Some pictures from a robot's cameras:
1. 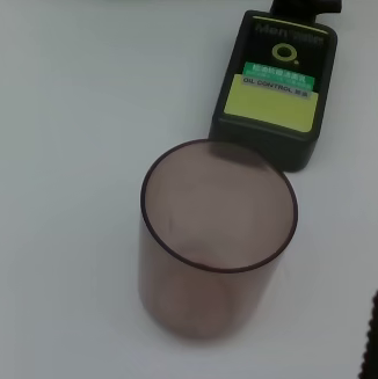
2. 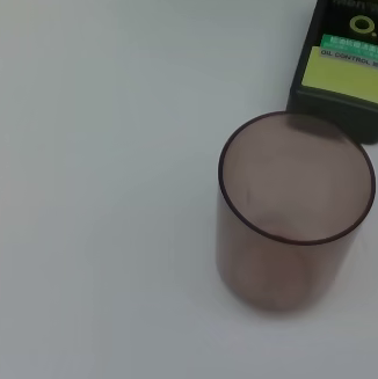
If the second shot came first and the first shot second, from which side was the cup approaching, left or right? right
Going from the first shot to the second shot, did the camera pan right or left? left
